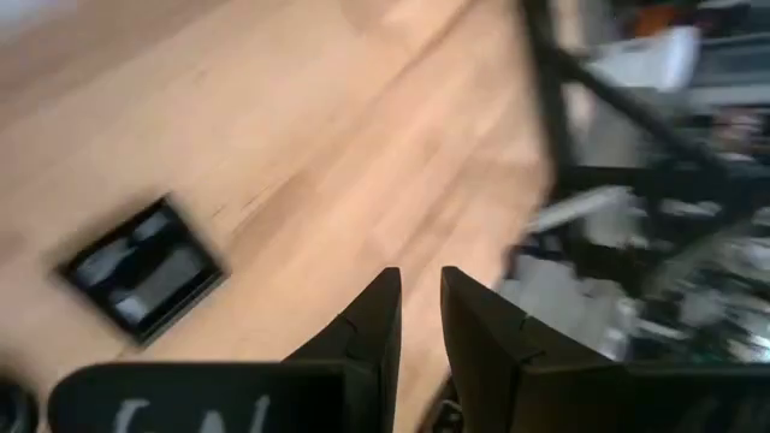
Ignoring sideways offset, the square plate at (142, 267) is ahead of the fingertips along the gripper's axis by 3.4 inches.
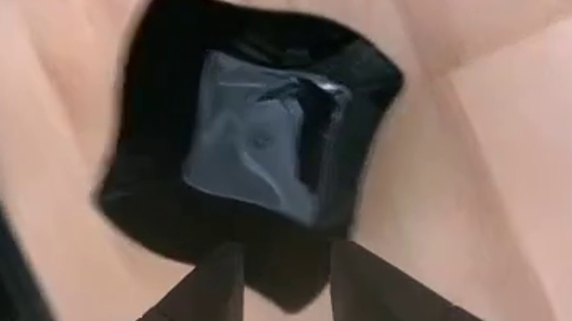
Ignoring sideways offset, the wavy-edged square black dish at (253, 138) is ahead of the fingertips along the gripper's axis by 2.2 inches.
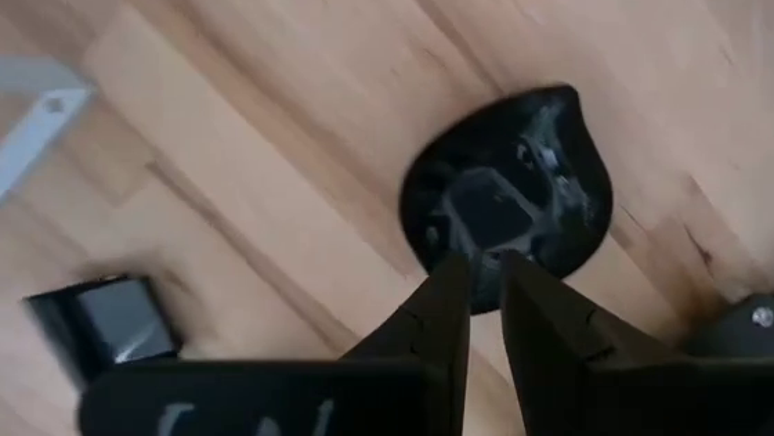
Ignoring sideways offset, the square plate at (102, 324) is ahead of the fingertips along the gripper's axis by 3.7 inches.
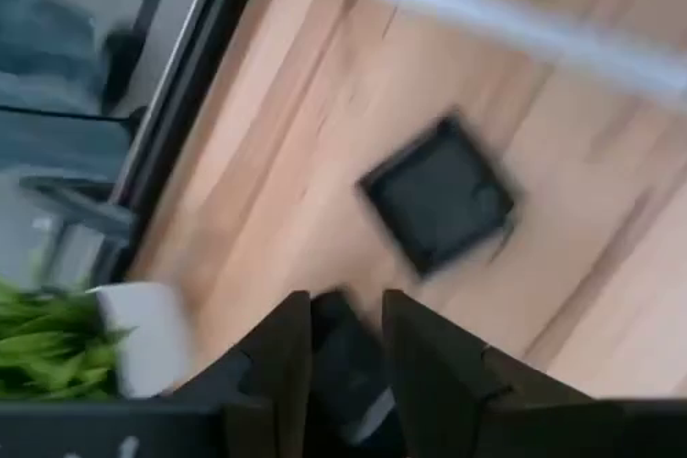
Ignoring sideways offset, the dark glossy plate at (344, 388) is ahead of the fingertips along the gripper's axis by 3.5 inches.
